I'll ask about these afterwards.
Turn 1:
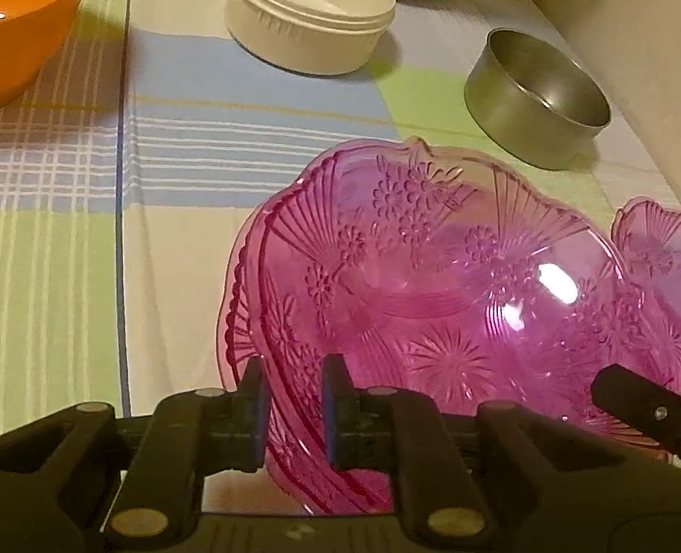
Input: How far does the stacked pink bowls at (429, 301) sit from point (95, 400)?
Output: About 150 mm
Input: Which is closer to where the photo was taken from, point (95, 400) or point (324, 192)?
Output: Point (95, 400)
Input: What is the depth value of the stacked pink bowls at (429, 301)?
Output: About 245 mm
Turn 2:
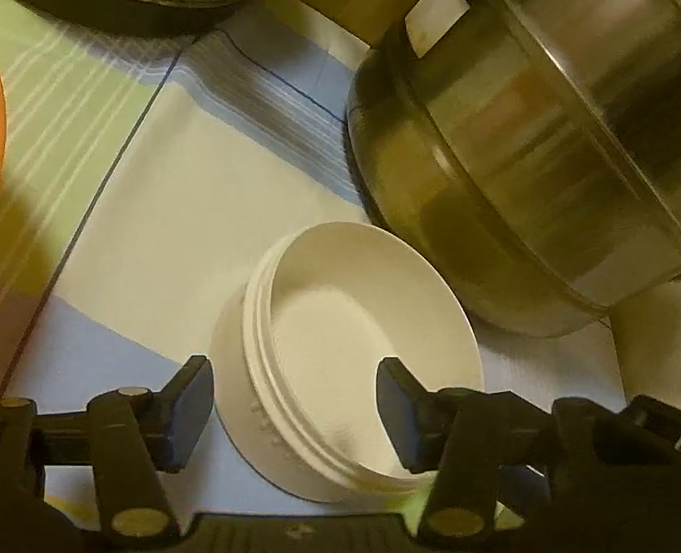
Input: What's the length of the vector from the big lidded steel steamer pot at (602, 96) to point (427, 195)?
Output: About 108 mm
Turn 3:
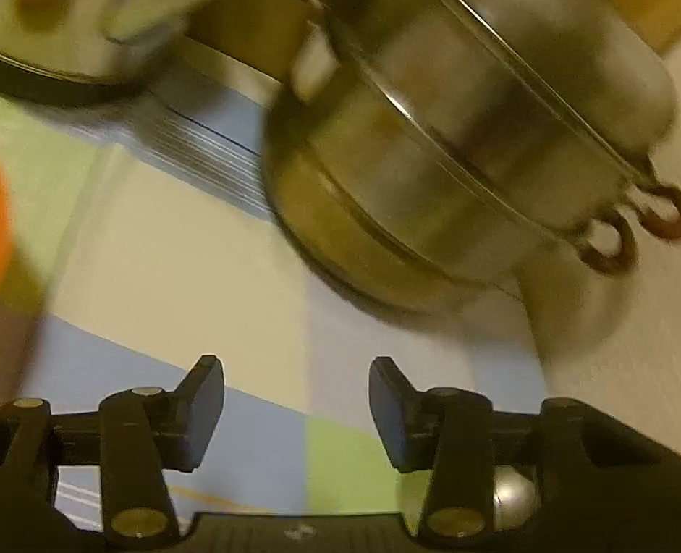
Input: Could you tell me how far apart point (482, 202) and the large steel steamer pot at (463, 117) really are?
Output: About 59 mm
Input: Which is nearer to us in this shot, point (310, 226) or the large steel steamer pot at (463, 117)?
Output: The large steel steamer pot at (463, 117)
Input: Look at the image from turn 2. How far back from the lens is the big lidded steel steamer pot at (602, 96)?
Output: About 214 mm
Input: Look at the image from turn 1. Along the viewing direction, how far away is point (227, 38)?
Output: About 332 mm
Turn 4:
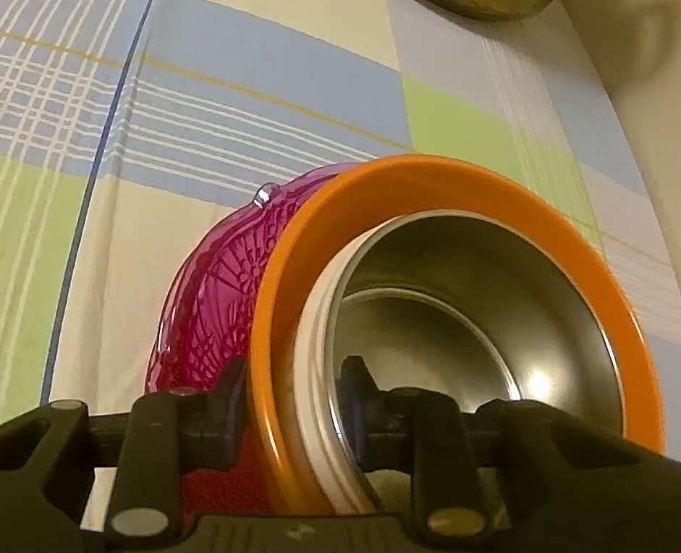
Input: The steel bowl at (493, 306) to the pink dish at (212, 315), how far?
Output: About 97 mm
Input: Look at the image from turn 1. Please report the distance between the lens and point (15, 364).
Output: About 185 mm
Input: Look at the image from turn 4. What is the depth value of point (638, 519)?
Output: About 59 mm
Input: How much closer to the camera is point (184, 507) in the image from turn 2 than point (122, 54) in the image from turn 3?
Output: 150 mm
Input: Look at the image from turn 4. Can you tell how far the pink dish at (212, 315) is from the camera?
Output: About 167 mm
